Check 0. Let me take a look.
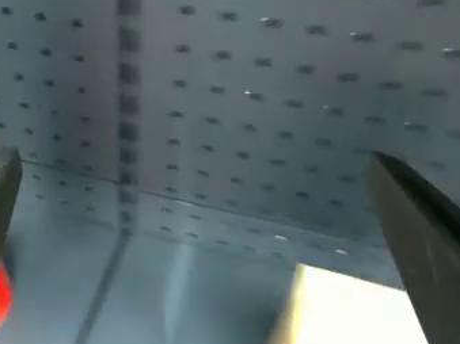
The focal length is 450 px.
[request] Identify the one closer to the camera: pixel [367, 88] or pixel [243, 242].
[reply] pixel [367, 88]
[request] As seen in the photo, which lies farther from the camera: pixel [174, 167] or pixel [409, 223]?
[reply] pixel [174, 167]
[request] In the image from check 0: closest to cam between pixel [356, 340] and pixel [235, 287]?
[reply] pixel [356, 340]
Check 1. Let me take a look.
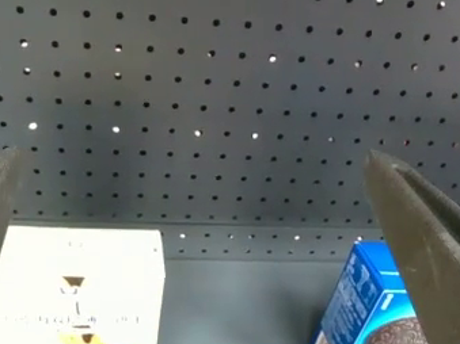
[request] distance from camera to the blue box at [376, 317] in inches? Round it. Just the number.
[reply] 14
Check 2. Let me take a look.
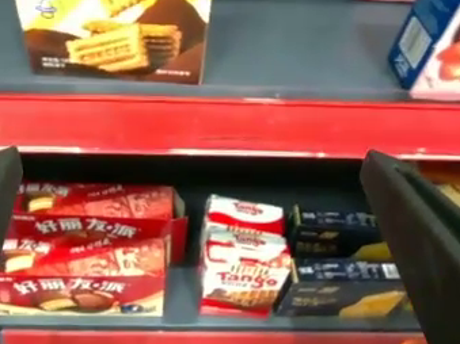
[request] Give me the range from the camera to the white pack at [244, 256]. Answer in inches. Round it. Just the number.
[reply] 23
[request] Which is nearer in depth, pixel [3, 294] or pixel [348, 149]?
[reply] pixel [348, 149]
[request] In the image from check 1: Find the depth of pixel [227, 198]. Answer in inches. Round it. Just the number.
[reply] 18
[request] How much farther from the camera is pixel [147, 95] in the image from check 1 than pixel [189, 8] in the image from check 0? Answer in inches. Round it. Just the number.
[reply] 5
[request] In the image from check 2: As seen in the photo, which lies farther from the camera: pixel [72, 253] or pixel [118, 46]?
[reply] pixel [72, 253]
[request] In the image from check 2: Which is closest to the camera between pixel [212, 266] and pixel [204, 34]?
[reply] pixel [204, 34]
